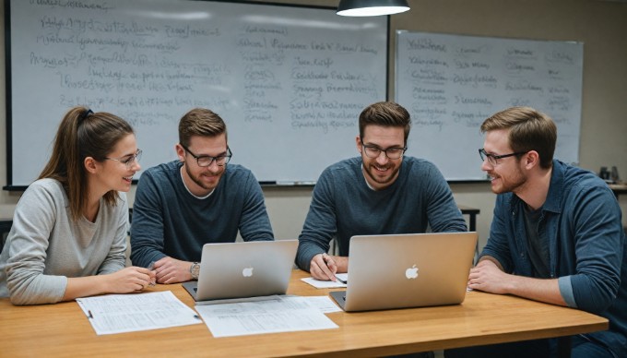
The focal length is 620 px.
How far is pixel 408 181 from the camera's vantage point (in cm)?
252

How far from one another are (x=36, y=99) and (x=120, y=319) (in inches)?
99.8

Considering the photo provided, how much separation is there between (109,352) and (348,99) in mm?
3187

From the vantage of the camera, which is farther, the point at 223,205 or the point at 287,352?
the point at 223,205

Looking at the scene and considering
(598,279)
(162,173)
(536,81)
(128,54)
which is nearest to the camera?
(598,279)

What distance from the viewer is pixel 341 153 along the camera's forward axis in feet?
14.2

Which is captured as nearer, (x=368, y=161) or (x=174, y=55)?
(x=368, y=161)

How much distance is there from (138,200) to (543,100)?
3518mm

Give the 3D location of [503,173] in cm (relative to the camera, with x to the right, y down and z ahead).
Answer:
(62, -2, 204)

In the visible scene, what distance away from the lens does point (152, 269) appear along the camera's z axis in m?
2.08

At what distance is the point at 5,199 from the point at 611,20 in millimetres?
4611

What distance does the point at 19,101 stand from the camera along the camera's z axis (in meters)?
3.65

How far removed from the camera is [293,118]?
13.8 ft

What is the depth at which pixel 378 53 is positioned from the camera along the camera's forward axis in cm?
438

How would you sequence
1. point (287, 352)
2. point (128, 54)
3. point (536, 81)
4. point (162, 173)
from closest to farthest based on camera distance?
point (287, 352) < point (162, 173) < point (128, 54) < point (536, 81)

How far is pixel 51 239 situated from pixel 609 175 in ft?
14.3

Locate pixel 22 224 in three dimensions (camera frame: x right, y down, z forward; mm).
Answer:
(-853, 134, 1831)

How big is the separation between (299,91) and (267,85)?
221mm

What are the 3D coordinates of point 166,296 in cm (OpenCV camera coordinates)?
(-43, 35, 184)

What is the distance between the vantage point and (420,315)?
1.73 meters

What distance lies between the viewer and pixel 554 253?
77.6 inches

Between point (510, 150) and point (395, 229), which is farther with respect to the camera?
point (395, 229)

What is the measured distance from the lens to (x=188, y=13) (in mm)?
3947
